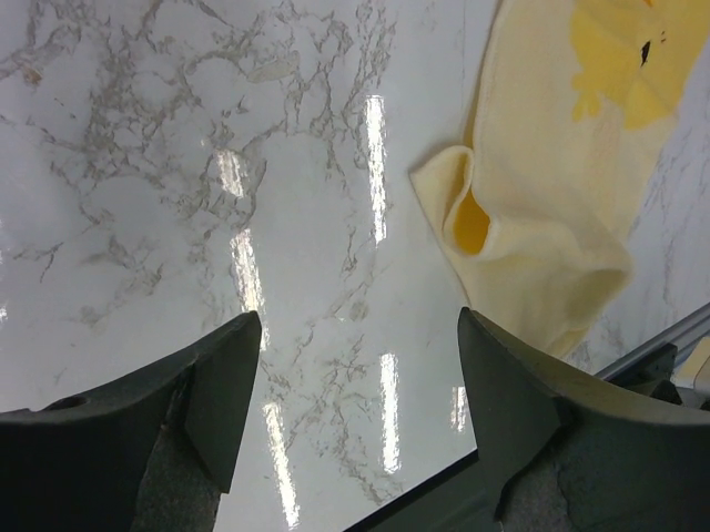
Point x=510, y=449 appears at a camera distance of ten centimetres.
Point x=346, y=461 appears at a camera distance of twenty-nine centimetres.
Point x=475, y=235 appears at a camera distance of twenty-eight centimetres.
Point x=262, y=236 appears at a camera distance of twenty-one centimetres.
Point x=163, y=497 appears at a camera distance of eight centimetres.
